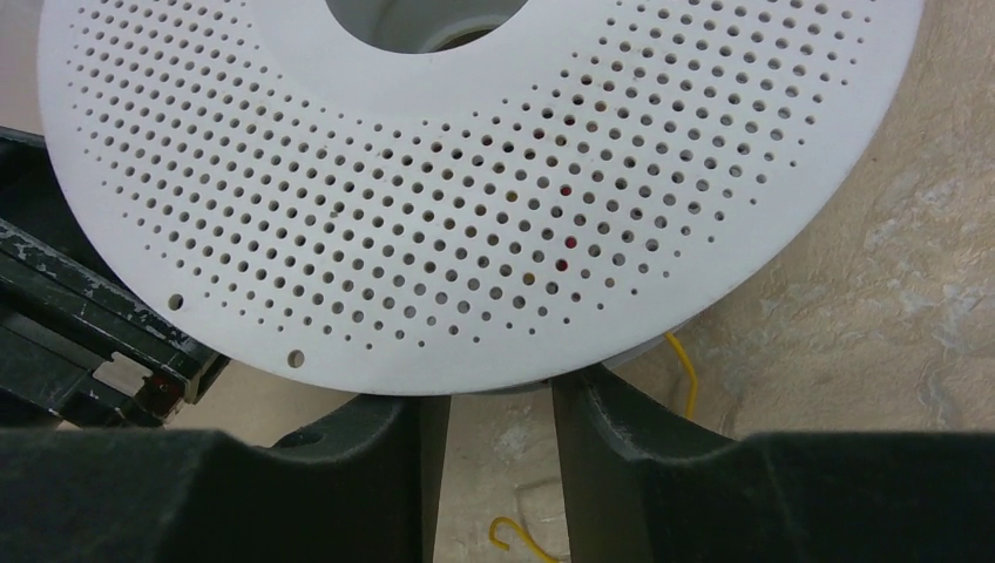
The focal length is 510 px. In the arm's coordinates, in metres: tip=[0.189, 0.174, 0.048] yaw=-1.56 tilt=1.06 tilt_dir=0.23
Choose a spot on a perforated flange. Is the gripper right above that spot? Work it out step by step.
Perforated flange: pixel (412, 223)
Where the gripper would land: (501, 341)
Error right in the image ≈ 0.006 m, ignoring height (the point only appears left of the landing spot because of the viewpoint)
Error up in the image ≈ 0.020 m
Image right, in the arm's axes = (cos(yaw), sin(yaw)) = (cos(-1.56), sin(-1.56)) = (0.011, -1.000)
Image up, in the arm's axes = (-sin(yaw), cos(yaw)) = (1.000, 0.011)
Move = error right * image right + error up * image up = 0.006 * (0.011, -1.000) + 0.020 * (1.000, 0.011) = (0.020, -0.006) m
Goal = tip + move = (0.189, 0.174) + (0.020, -0.006) = (0.209, 0.168) m
Distance to move = sqrt(0.020^2 + (-0.006)^2) = 0.021 m
Lined up (within 0.02 m)? 0.021 >= 0.02, so no
